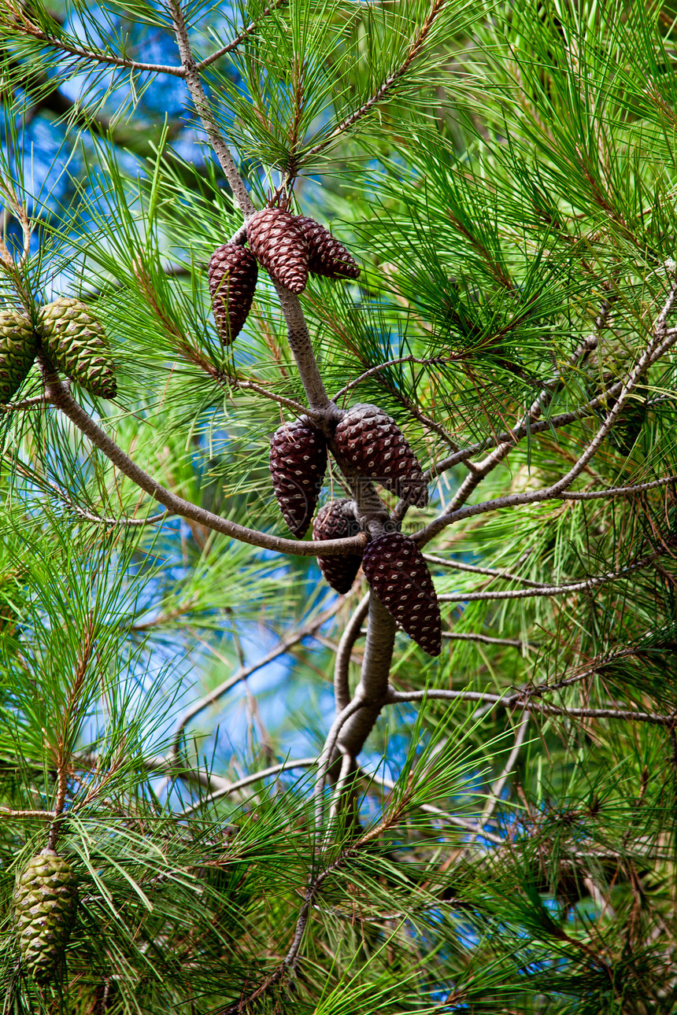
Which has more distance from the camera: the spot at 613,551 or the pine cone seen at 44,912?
The spot at 613,551
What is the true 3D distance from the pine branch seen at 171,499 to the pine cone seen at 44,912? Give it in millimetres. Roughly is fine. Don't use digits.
Two hundred seventy-one millimetres
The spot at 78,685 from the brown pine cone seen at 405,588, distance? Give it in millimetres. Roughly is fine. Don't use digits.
Two hundred forty-three millimetres
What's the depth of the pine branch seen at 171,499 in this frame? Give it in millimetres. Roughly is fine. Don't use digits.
Seven hundred forty-five millimetres
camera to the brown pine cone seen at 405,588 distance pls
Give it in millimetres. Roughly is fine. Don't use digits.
Eight hundred two millimetres
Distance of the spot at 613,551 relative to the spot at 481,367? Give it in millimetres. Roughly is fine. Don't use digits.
Two hundred twenty-one millimetres
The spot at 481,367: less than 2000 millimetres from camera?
Yes
